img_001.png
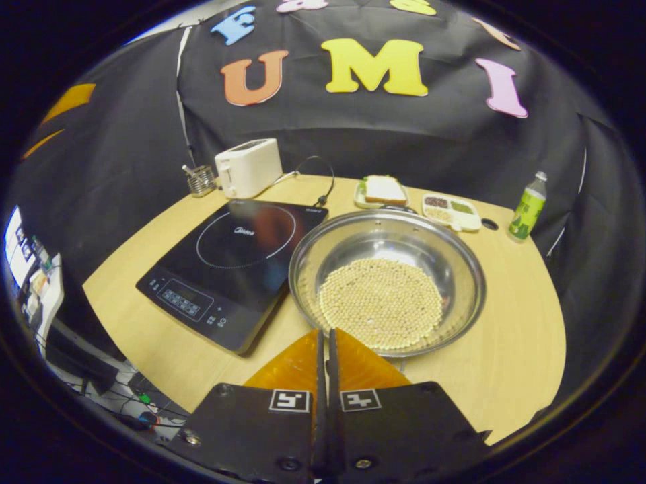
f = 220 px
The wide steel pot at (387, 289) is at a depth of 12.0 inches.
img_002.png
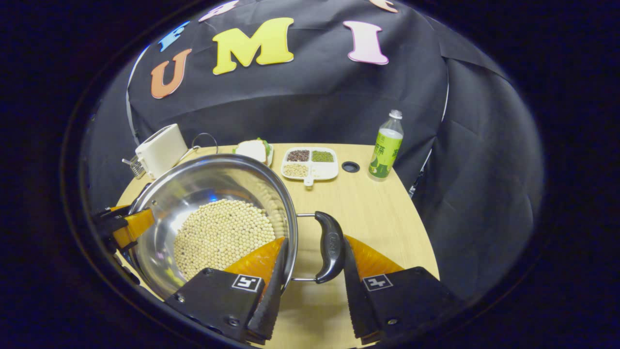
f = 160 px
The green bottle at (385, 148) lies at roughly 13.2 inches from the camera.
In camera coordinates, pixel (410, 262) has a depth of 8.5 inches.
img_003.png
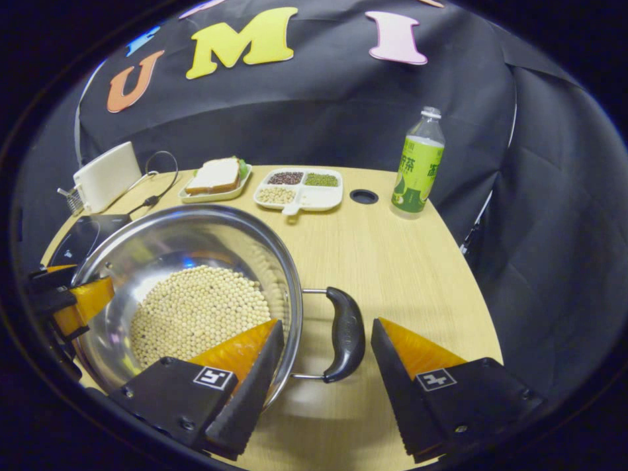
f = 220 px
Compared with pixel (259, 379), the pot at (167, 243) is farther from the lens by 5.8 inches.
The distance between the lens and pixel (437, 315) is 7.6 inches.
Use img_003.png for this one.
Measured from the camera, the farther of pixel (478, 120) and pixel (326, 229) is pixel (478, 120).
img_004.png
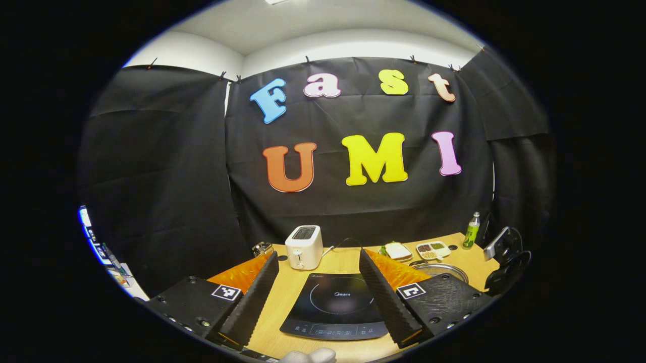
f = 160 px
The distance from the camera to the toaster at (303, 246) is 22.2 inches.
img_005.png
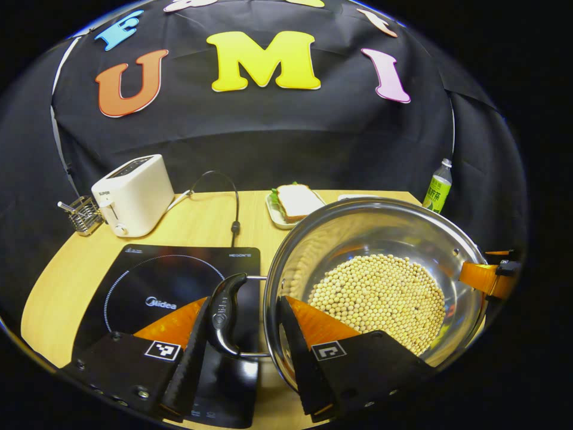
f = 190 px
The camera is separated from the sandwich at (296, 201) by 17.5 inches.
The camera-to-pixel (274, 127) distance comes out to 21.5 inches.
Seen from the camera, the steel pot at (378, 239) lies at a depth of 9.1 inches.
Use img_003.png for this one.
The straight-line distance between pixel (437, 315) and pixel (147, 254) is 14.6 inches.
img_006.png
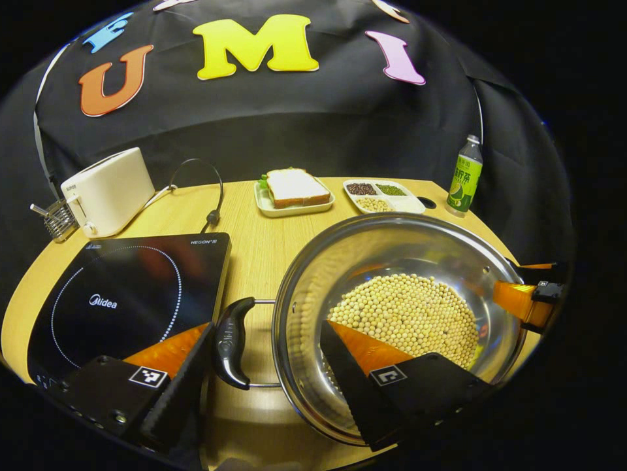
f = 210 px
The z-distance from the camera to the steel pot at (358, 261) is 9.0 inches.
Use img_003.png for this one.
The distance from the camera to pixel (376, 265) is 10.1 inches.
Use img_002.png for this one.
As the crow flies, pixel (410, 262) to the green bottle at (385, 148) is 11.6 inches.
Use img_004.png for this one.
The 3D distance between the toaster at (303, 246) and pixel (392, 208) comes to 20.8 inches.
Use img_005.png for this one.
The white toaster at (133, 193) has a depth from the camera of 11.8 inches.
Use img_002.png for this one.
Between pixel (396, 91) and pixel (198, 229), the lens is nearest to pixel (198, 229).
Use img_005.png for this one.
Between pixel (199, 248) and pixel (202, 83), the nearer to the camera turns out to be pixel (199, 248).
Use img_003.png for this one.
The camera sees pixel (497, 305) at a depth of 19.2 inches.
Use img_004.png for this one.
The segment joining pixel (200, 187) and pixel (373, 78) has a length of 49.8 inches.
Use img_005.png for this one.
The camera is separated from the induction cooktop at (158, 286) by 8.0 inches.
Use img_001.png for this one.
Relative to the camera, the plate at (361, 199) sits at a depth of 21.7 inches.
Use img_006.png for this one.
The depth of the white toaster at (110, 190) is 9.7 inches.
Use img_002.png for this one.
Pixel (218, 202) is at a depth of 9.0 inches.
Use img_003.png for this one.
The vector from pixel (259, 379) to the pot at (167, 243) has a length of 9.2 inches.
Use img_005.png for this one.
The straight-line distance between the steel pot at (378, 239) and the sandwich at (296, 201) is 9.7 inches.
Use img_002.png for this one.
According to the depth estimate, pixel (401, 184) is 15.3 inches from the camera.
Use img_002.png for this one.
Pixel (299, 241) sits 10.8 inches from the camera.
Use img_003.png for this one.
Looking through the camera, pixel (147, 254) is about 8.6 inches away.
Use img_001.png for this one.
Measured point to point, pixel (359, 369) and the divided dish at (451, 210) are 21.5 inches apart.
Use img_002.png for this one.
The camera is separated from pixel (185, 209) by 8.2 inches.
